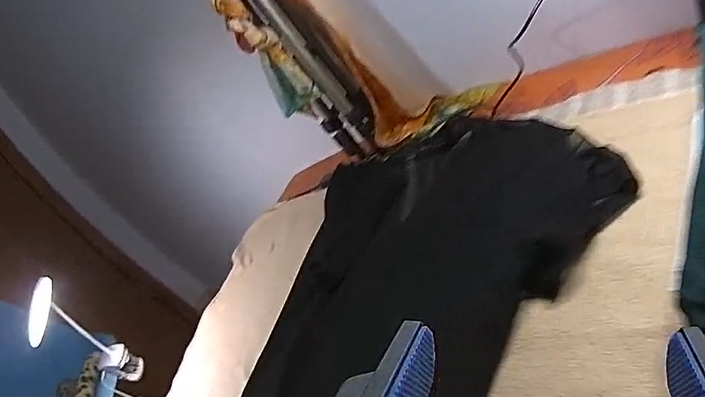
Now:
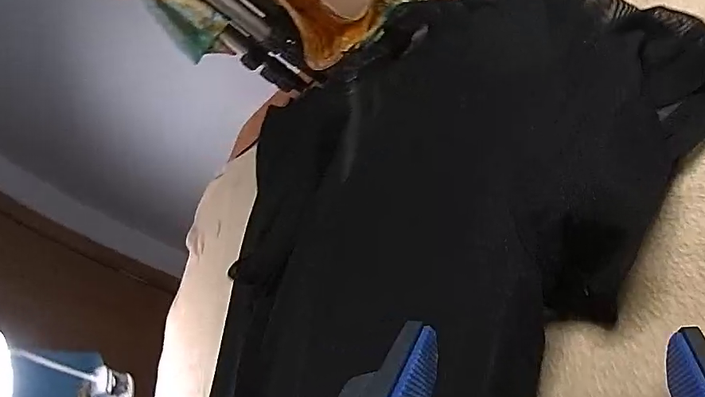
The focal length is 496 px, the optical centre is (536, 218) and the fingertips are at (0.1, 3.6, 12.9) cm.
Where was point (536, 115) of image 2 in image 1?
[534, 195]
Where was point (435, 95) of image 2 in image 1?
[475, 179]
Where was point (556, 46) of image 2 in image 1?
[545, 160]
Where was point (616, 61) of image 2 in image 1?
[576, 173]
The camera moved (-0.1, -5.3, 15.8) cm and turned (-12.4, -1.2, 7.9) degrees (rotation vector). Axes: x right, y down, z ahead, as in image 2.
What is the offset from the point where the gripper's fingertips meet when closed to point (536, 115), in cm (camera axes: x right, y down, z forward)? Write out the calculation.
Match in image 1: (534, 195)
Lens distortion: small
Without the rotation = (534, 195) rotated by (12.4, 1.2, -7.9) degrees = (534, 85)
Shift in y = 85 − 115 = -30 px
Pixels from centre = 85 − 218 = -133 px
Depth = (focal length × move down − pixels from centre × move ahead) / shift = (496 × (-5.3) − (-133) × 15.8) / (-30) = (-2628.8 − (-2101.4)) / (-30) = -527.4 / (-30) = 17.6 cm
Right of the camera = (x − centre x) × depth / focal length = (536 − 536) × 17.6 / 496 = 0.0 cm
Down from the camera = (y − centre y) × depth / focal length = (115 − 218) × 17.6 / 496 = -3.7 cm
Offset = (right, down, depth) − fingertips = (0.0, -3.7, 17.6) − (0.1, 3.6, 12.9) = (-0.1, -7.3, 4.7) cm
Is that point where the fingertips would close? no
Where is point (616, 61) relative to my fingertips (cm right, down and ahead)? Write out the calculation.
Match in image 1: (576, 173)
Lens distortion: too large to triangulate
Depth ≈ 17.3 cm
Right of the camera ≈ 2.9 cm
Down from the camera ≈ -5.7 cm
Offset = (right, down, depth) − fingertips = (2.9, -5.7, 17.3) − (0.1, 3.6, 12.9) = (2.8, -9.3, 4.4) cm
Is that point where the fingertips would close? no
